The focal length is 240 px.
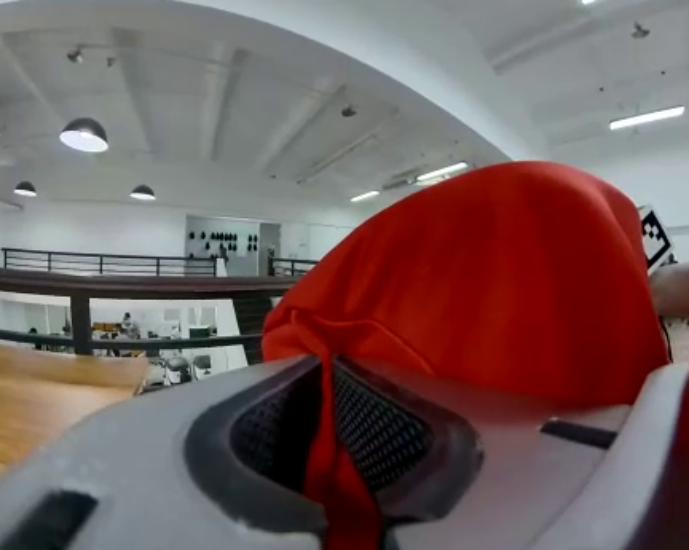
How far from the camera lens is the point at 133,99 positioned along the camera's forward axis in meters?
2.462

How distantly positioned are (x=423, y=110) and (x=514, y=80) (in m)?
2.569

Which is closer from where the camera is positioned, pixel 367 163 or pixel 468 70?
pixel 468 70

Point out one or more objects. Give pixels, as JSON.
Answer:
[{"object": "red cloth", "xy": [338, 467]}]

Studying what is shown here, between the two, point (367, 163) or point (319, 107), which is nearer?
point (319, 107)

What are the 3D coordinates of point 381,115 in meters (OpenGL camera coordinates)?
(0.722, 2.814, -3.707)

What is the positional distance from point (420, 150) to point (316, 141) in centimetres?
236.9

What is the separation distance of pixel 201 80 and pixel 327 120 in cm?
232.9

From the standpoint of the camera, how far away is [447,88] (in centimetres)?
158.4

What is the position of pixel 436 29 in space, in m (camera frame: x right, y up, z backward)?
(0.977, 2.343, -1.570)

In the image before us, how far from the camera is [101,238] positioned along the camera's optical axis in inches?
170.81

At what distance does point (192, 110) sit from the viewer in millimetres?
3257

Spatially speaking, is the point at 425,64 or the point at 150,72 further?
the point at 150,72

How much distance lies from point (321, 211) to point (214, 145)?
13.104 feet

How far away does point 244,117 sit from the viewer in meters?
3.737

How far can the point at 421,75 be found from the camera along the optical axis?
4.538 feet

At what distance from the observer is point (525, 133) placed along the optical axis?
9.116 feet

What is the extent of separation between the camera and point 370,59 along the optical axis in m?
1.097
